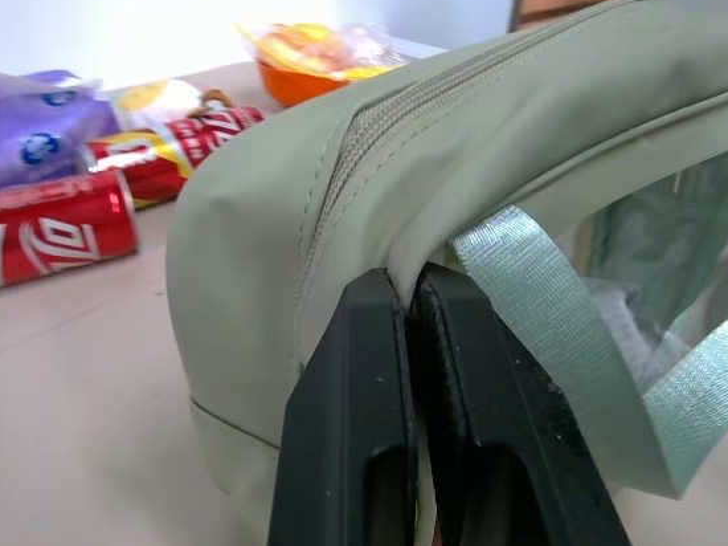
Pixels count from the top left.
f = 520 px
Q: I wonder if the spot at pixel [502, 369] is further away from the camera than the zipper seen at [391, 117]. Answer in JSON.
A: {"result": false}
